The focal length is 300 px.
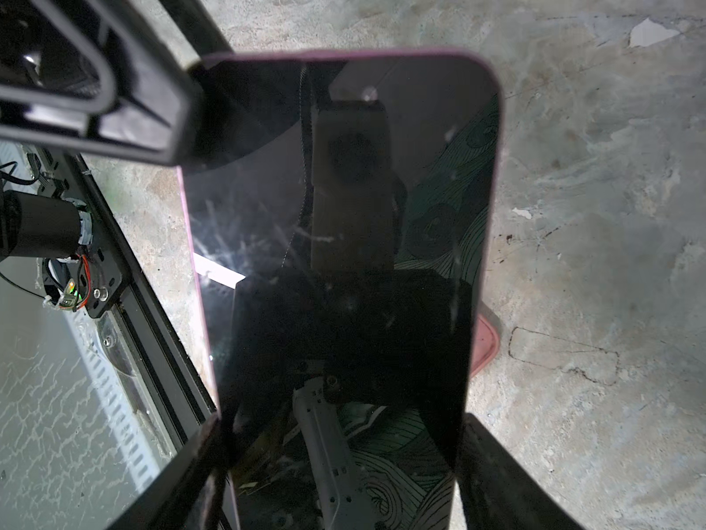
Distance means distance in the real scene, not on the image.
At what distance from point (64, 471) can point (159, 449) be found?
168mm

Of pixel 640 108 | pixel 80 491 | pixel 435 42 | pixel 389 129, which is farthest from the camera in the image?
pixel 80 491

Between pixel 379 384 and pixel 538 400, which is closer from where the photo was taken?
pixel 379 384

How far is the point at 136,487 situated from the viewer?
0.294m

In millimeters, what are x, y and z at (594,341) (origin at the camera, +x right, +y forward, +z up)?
(139, 179, -41)

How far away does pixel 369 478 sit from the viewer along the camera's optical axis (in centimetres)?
8.3

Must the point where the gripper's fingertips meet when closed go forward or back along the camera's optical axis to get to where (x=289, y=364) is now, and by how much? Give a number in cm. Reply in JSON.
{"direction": "back", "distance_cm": 2.0}

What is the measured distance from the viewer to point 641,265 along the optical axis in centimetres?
17.3

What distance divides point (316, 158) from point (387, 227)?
0.068ft

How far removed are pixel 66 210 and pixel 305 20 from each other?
0.312 m

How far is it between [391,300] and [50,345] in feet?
1.598

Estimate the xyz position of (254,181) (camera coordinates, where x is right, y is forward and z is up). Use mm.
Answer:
(-21, 64, 17)

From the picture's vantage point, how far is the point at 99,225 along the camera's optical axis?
0.324m

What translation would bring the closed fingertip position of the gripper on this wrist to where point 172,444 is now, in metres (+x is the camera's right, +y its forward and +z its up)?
(-0.170, 0.187, -0.113)

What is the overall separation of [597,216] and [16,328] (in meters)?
0.644

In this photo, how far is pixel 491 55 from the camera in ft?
0.666

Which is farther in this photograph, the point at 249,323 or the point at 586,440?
the point at 586,440

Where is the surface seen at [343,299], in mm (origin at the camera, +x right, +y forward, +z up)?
(-2, 71, -8)

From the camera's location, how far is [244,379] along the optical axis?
0.248ft

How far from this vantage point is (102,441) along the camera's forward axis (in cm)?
31.5

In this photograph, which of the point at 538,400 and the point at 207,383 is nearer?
the point at 538,400

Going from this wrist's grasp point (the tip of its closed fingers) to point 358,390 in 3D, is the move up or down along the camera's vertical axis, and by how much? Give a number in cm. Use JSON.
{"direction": "up", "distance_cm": 1.9}

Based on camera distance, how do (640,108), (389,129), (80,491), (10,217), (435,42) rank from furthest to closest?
(80,491) → (10,217) → (435,42) → (640,108) → (389,129)

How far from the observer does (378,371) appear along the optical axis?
0.250 feet

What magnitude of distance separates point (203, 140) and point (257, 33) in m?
0.281

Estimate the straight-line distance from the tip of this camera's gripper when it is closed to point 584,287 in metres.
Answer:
0.169

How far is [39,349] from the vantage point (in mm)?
364
